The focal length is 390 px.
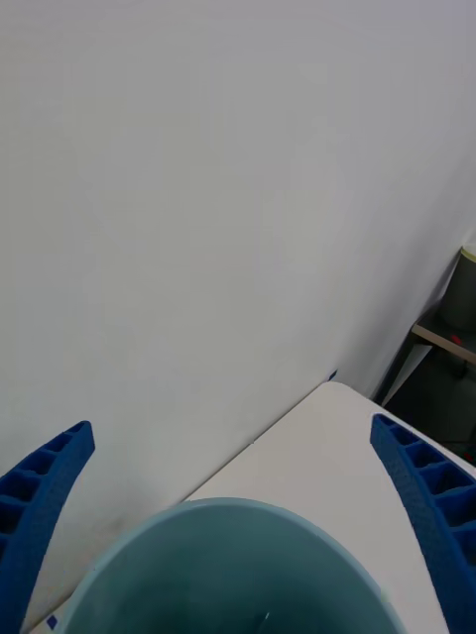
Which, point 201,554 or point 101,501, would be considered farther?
point 101,501

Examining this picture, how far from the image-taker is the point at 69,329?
0.23m

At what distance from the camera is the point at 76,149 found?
0.591 feet

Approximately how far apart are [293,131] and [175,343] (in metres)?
0.19

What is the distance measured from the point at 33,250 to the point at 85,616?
6.81 inches

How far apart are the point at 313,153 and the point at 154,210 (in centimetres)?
17.0

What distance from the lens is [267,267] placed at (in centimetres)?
36.4

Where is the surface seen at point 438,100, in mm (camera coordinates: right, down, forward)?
(254, -275, 485)

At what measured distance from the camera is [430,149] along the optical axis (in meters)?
0.55

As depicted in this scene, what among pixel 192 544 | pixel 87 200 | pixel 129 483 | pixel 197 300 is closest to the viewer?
pixel 87 200

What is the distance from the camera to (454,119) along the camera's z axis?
56.6cm

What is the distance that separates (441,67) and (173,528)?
0.54m

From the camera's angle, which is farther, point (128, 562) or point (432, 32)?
point (432, 32)

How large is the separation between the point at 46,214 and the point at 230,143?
0.13m

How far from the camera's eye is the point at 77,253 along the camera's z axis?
0.21 m

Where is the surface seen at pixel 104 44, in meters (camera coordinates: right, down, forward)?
(-0.057, -0.120, 0.167)

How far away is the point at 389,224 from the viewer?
22.42 inches

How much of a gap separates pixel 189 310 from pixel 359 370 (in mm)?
689

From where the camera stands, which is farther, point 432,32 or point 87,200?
point 432,32

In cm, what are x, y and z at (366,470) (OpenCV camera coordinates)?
(18.4, 21.4, 54.9)

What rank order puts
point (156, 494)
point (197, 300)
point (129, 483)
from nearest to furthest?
point (197, 300), point (129, 483), point (156, 494)

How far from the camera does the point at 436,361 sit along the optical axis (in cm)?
244.7

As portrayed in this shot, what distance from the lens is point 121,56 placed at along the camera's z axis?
0.574 feet
